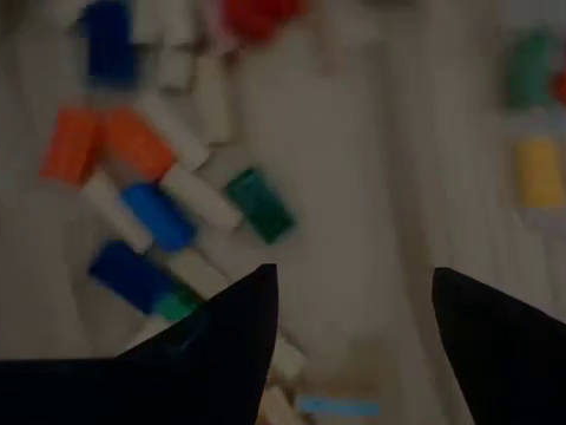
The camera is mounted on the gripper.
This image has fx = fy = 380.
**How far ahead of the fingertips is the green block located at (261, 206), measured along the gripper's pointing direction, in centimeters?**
21.9 cm.

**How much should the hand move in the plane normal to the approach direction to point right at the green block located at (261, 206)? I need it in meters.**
Left 0.064 m / down 0.055 m.

